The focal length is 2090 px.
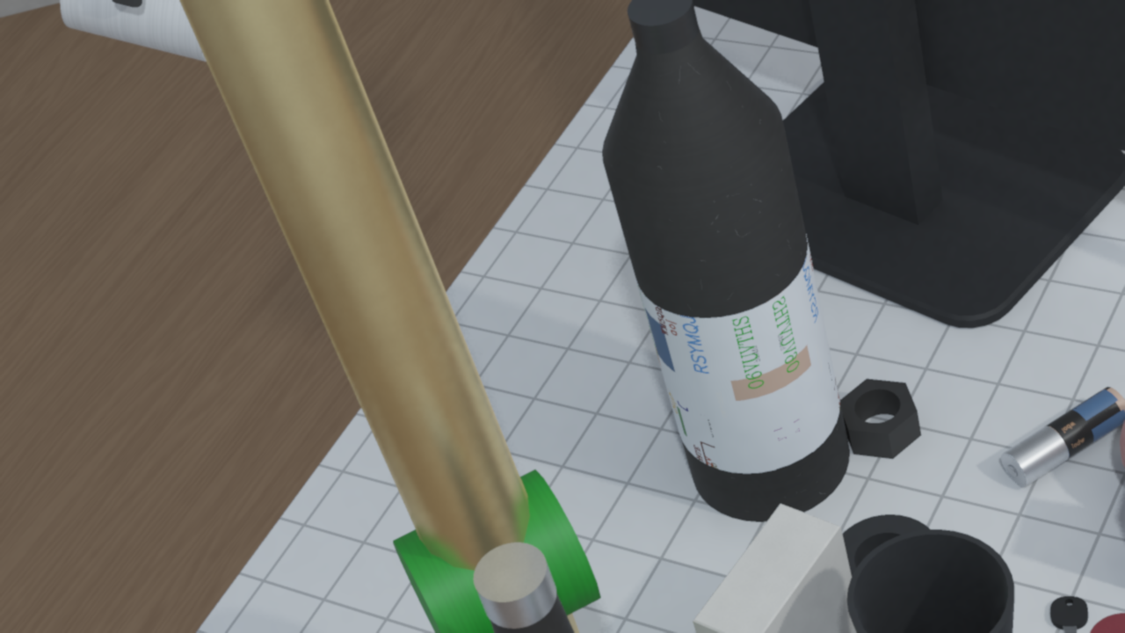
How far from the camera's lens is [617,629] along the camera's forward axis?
1.091 metres

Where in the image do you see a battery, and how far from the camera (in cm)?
(1064, 437), 108.9 cm

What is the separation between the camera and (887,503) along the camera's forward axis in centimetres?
111.0

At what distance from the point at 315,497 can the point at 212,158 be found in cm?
177.2

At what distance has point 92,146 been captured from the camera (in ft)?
9.866

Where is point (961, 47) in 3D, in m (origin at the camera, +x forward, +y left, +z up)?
(1.155, -0.221, 0.149)

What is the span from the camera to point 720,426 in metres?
1.073

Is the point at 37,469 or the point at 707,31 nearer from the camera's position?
the point at 707,31

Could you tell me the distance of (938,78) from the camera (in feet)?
3.894

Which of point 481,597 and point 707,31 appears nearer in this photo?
point 481,597

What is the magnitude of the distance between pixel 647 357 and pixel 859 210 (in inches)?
6.33

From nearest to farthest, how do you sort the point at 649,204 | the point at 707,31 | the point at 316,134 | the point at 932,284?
1. the point at 316,134
2. the point at 649,204
3. the point at 932,284
4. the point at 707,31

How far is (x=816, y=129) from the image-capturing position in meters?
1.329

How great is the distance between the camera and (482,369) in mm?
1256

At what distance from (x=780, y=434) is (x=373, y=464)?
0.874 ft

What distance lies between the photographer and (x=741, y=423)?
42.01 inches

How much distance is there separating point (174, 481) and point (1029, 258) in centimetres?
147.9

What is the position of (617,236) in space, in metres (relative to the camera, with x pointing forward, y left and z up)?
(1.315, -0.035, 0.051)

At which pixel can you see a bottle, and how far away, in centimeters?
(724, 271), 99.5 centimeters
